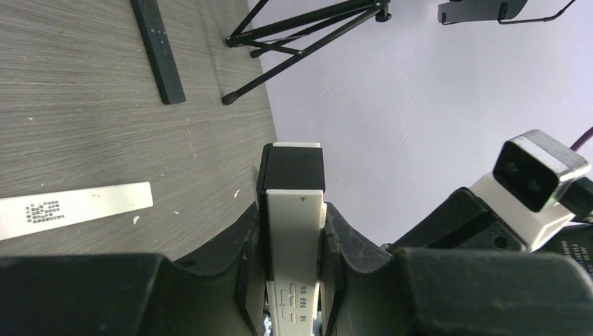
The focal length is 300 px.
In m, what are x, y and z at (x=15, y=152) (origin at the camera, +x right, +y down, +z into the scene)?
(-0.211, -0.012, 0.225)

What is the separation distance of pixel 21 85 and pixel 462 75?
78.2 cm

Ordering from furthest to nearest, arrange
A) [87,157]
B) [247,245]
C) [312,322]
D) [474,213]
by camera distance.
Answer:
[87,157]
[474,213]
[312,322]
[247,245]

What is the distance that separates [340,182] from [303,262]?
2.346 feet

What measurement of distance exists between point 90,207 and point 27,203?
5.1cm

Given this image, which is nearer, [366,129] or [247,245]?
[247,245]

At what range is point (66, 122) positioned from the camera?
0.265 meters

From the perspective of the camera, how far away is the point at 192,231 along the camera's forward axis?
40.8 cm

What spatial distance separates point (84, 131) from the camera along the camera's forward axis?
281mm

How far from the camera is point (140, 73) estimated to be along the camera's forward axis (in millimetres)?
360

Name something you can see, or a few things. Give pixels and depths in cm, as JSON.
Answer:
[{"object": "white slab-shaped plastic remote control", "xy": [294, 245], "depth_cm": 10.9}]

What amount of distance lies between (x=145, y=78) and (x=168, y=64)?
0.132ft

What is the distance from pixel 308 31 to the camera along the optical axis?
60.3cm

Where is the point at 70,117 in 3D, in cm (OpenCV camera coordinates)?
(-20.3, -4.6, 26.9)

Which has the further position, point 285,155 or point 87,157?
point 87,157

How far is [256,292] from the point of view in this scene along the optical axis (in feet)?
0.320

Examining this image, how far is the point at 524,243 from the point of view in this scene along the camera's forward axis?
19.7 cm

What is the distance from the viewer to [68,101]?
10.62 inches
